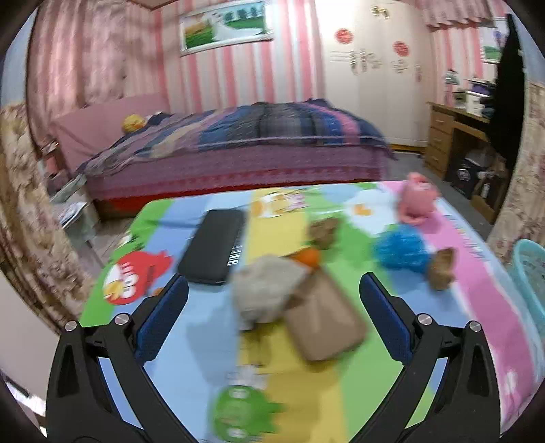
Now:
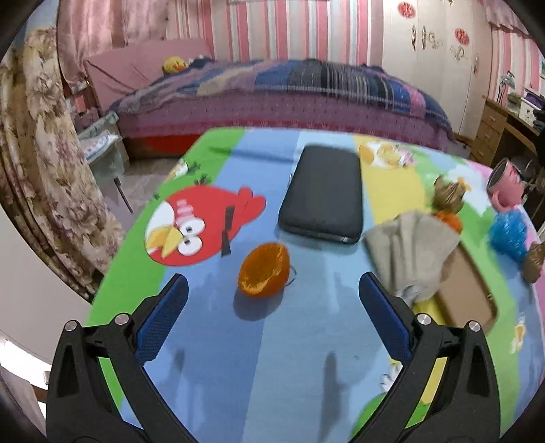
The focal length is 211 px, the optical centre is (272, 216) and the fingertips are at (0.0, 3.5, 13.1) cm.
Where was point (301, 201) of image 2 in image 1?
[192, 258]
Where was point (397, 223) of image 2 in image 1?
[251, 267]
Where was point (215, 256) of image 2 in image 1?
[140, 298]
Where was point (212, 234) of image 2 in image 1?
[141, 284]
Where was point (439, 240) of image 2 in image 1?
[282, 276]
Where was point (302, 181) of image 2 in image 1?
[194, 243]
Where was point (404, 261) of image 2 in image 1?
[246, 295]
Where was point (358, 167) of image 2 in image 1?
[241, 223]
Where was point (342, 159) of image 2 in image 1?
[226, 220]
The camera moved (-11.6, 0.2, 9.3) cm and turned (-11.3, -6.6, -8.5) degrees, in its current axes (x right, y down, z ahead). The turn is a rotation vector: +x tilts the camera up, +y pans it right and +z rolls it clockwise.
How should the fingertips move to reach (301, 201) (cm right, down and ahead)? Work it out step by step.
In image 1: (192, 258)
Lens distortion: too large to triangulate
Depth by eye ≈ 20.5 cm
Right of the camera = (x - centre x) * depth / focal length = (301 - 272) * 20.5 / 211 = 2.8 cm
Down from the camera = (y - centre y) * depth / focal length = (201 - 216) * 20.5 / 211 = -1.5 cm
From the fingertips = (right, down, depth) - fingertips = (2.8, -1.5, 20.5) - (0.0, 3.5, 13.1) = (2.8, -5.0, 7.4) cm
Would the fingertips close on that exact spot? no
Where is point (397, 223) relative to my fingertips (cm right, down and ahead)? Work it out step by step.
In image 1: (251, 267)
Lens distortion: too large to triangulate
Depth by eye ≈ 16.7 cm
Right of the camera ≈ 11.3 cm
Down from the camera ≈ 0.6 cm
From the fingertips = (right, down, depth) - fingertips = (11.3, 0.6, 16.7) - (0.0, 3.5, 13.1) = (11.3, -2.9, 3.6) cm
Would the fingertips close on that exact spot? no
